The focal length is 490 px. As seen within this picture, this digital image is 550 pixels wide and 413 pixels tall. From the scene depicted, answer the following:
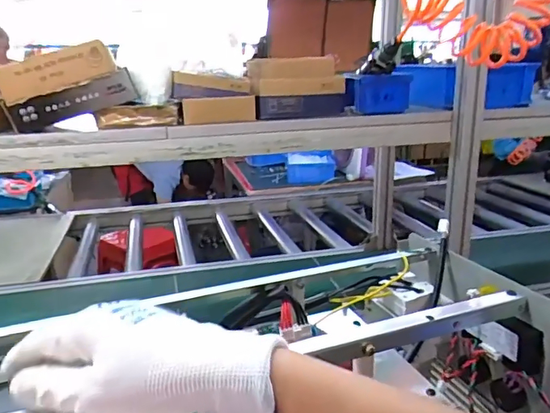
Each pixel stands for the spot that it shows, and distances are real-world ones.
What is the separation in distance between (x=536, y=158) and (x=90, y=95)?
2143 millimetres

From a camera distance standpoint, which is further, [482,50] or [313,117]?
[313,117]

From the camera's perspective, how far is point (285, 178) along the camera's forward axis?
2.09 m

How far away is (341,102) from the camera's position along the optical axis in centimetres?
95.3

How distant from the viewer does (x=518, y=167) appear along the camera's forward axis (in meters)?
2.42

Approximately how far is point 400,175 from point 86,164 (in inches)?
68.64

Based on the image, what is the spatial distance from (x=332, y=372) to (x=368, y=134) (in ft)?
2.42

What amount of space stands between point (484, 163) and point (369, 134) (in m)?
2.02

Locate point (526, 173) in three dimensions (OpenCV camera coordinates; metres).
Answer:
(1.223, -0.160, 2.376)

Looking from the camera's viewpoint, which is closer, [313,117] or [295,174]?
[313,117]

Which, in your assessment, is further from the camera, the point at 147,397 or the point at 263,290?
the point at 263,290

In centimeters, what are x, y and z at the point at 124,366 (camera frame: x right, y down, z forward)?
(-7.7, 8.2, 25.0)

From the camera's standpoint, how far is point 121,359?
250 millimetres

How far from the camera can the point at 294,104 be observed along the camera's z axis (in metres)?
0.92

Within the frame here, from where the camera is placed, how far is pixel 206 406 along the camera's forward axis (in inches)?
9.77

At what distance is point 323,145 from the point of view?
945 millimetres

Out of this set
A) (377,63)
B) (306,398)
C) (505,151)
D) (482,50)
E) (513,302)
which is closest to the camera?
(306,398)

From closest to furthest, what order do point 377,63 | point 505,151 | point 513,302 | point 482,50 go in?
point 513,302, point 482,50, point 377,63, point 505,151

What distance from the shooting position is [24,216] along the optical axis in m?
1.75

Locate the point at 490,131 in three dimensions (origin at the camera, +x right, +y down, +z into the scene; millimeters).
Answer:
(466, -162, 1055)

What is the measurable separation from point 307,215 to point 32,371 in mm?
1482

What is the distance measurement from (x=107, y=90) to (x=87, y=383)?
0.66m

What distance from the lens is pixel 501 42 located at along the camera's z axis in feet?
2.52
